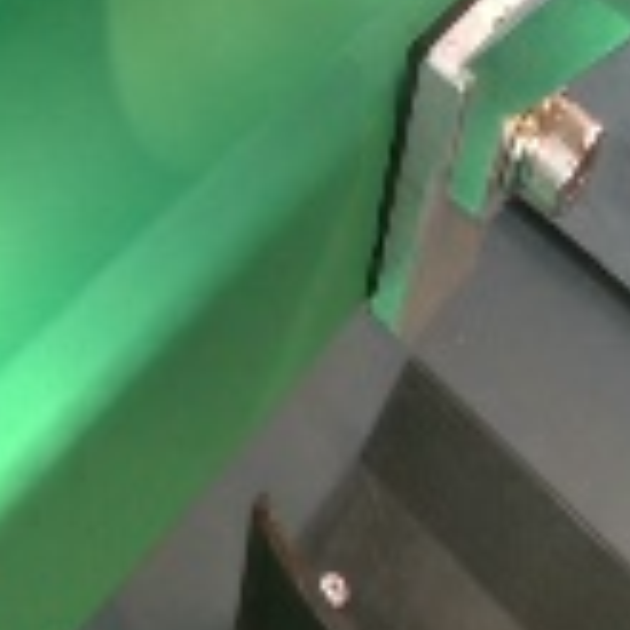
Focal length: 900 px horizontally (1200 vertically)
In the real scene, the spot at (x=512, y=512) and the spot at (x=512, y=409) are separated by 6 centimetres, point to point.
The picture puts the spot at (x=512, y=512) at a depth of 36 centimetres.
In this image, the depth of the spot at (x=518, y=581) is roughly 36 centimetres.
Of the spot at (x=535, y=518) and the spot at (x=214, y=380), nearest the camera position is the spot at (x=214, y=380).
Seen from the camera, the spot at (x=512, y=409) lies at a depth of 42 centimetres.
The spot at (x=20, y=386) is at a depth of 9 centimetres.
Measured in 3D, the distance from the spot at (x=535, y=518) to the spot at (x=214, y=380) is 27 centimetres.
